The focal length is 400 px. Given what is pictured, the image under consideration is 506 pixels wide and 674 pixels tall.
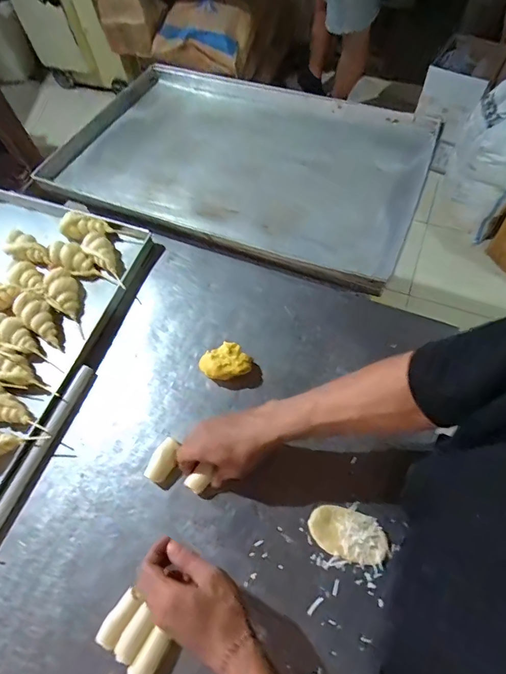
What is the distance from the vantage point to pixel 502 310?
1.548 metres

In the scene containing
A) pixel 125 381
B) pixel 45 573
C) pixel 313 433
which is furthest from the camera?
pixel 125 381

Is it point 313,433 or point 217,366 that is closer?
point 313,433

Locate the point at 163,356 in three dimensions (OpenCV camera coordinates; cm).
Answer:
(-14.2, 3.1, 63.8)

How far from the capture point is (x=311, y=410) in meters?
0.441

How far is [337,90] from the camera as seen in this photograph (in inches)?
88.99

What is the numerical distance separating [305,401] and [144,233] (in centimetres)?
45.3

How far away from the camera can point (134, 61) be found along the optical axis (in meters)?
2.071

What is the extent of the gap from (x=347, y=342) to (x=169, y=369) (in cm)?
28.0

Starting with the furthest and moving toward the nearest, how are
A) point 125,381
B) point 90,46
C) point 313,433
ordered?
point 90,46
point 125,381
point 313,433

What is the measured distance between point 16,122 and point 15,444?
63.10 inches

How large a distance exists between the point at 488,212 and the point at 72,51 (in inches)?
88.52

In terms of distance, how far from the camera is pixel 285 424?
1.483 ft

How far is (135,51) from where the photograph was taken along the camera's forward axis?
6.586 ft

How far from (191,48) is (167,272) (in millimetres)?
1803

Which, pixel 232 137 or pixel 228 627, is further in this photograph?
pixel 232 137

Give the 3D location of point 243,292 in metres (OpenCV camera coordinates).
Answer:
(-0.016, -0.075, 0.671)

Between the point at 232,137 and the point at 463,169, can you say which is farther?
the point at 463,169

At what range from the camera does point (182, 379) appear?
0.615m

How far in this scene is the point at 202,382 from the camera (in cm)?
61.0

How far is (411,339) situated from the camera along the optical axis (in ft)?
2.042

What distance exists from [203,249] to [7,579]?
0.561 m

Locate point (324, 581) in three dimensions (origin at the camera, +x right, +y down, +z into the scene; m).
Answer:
(0.087, 0.296, 0.484)
